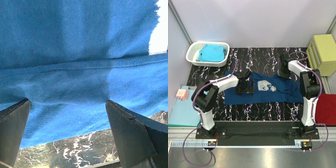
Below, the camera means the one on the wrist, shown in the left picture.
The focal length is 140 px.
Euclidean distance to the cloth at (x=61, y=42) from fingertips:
0.07m
